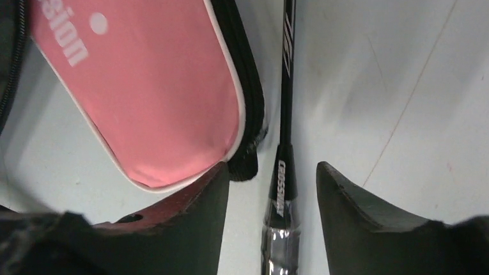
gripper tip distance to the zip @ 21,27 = 6.6 inches
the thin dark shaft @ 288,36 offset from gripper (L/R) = Right by 0.4 inches
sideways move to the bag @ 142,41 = Left by 2.6 inches
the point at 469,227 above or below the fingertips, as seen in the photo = Below
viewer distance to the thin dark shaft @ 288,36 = 6.3 inches
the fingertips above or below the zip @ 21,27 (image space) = Below
